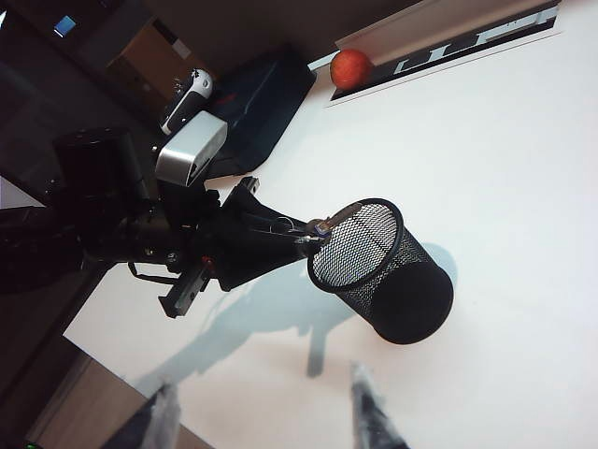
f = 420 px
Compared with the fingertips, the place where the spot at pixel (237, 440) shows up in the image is lower.
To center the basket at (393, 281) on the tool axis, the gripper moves 7.4 centimeters right and 12.8 centimeters down.
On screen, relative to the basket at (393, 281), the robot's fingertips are lower.
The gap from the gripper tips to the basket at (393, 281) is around 24.5 centimeters.
